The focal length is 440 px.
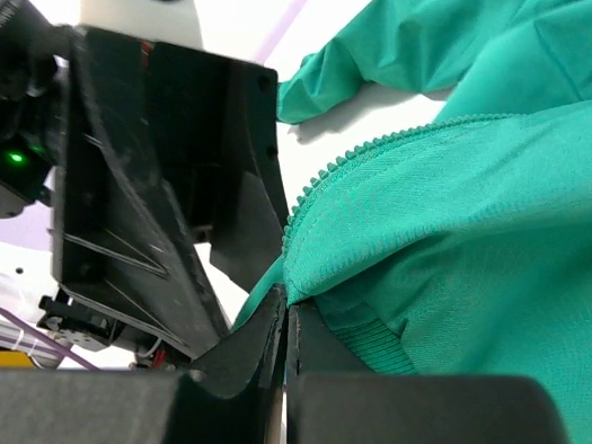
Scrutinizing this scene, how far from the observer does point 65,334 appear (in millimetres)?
464

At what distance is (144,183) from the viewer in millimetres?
156

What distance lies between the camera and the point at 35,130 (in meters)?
0.24

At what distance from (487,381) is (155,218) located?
136 millimetres

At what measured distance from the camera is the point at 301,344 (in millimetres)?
92

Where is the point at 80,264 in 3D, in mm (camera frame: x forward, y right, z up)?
(177, -86, -17)

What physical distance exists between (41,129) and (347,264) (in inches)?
7.73

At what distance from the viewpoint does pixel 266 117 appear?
0.680 feet

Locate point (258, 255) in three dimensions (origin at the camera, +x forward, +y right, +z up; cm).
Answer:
(19.9, -1.7, -1.5)

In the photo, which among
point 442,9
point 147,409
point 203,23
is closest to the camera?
point 147,409

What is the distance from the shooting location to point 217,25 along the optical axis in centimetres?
74.0

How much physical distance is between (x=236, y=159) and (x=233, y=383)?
5.80 inches

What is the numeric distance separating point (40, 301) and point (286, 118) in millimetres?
329

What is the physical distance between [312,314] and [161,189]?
3.06 inches

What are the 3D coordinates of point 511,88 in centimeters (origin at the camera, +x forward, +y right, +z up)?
(24.9, 12.2, 7.5)

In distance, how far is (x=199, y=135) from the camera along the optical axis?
20.5 centimetres

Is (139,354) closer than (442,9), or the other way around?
(442,9)

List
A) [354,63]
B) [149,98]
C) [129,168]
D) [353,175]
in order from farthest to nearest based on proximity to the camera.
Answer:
1. [354,63]
2. [149,98]
3. [129,168]
4. [353,175]

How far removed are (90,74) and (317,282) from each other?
0.10 meters

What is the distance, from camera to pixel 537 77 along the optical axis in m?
0.25

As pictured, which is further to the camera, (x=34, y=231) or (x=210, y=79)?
(x=34, y=231)

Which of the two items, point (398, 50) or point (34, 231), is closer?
point (398, 50)

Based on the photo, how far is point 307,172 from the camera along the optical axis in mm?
497
